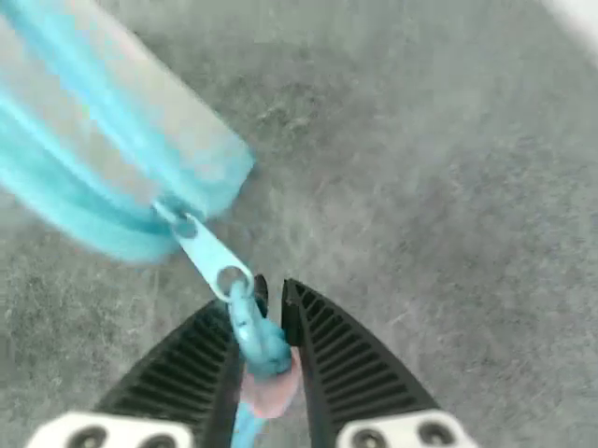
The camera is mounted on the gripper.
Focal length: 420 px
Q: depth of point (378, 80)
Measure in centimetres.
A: 31.4 centimetres
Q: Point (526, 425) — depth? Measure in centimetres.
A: 32.2 centimetres
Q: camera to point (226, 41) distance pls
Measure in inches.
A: 11.5 inches
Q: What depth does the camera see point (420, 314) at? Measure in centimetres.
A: 30.9 centimetres
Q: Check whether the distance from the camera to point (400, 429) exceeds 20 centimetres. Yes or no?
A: no
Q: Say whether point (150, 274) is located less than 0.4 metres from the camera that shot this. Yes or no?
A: yes
